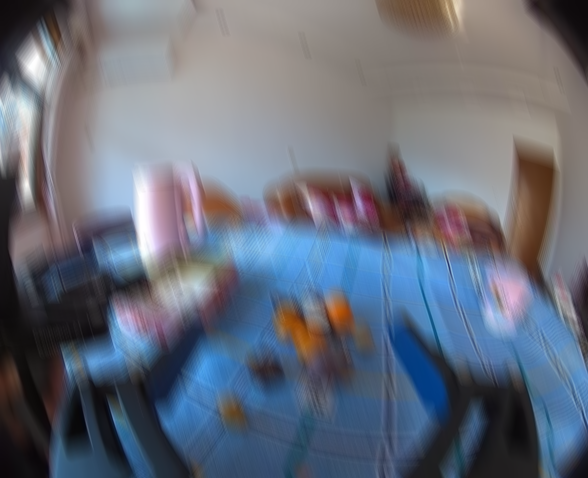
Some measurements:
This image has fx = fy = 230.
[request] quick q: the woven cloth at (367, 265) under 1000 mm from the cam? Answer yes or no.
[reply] Yes.
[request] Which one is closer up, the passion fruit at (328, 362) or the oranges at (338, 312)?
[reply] The passion fruit.
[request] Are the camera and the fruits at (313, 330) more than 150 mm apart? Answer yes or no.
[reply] Yes.
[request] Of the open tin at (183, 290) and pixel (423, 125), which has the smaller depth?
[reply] That would be the open tin at (183, 290).
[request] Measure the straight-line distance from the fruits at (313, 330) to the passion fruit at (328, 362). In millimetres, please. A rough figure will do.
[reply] Straight line: 58 mm.
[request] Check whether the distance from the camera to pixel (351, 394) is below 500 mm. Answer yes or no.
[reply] Yes.
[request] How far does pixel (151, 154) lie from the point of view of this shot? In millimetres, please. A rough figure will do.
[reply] Looks like 1776 mm.
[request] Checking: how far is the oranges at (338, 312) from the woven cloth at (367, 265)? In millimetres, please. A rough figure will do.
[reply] approx 213 mm
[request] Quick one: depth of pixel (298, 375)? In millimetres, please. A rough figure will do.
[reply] The camera is 221 mm from pixel (298, 375).
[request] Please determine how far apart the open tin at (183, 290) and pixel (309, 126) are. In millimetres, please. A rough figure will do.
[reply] I get 3064 mm.
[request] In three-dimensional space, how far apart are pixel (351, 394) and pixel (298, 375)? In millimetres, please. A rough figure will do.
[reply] That's roughly 61 mm.
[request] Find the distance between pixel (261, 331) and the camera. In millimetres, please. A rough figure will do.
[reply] It's 291 mm away.
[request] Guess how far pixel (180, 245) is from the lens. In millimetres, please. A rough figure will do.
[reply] Pixel (180, 245) sits about 501 mm away.
